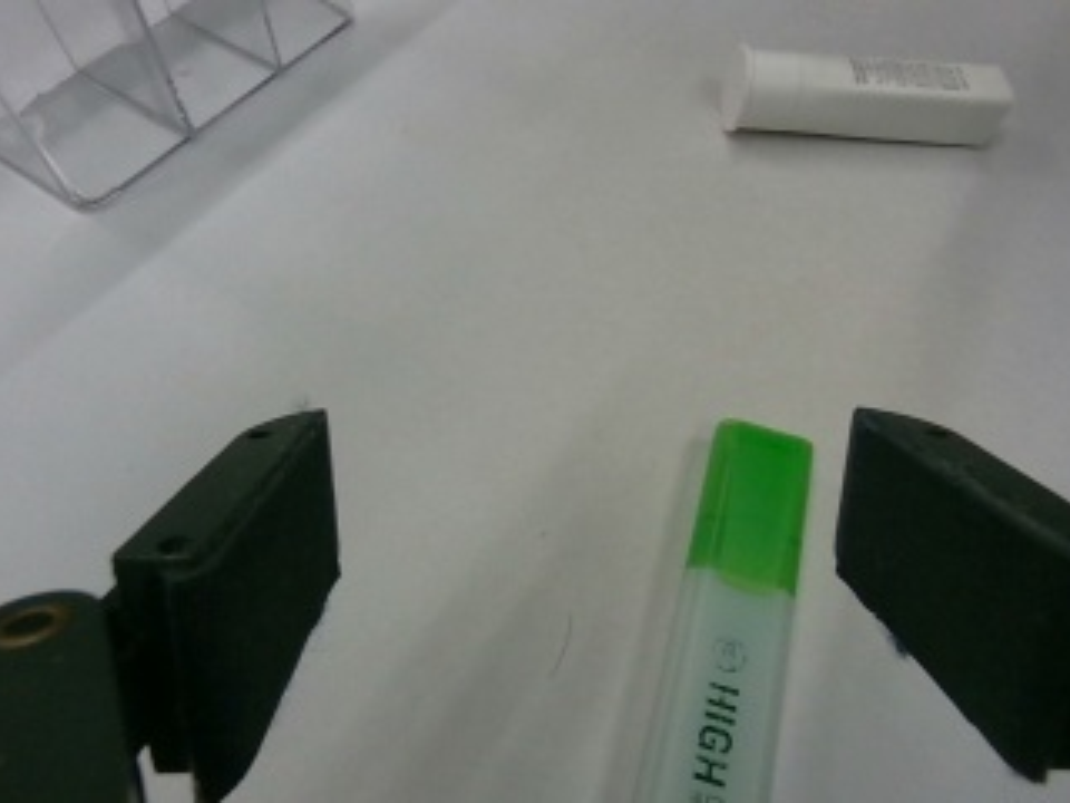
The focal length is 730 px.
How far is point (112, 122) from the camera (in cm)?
21.1
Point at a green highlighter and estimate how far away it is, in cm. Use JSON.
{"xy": [733, 603], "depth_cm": 15.2}
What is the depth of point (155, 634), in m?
0.063
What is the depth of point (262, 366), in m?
0.195
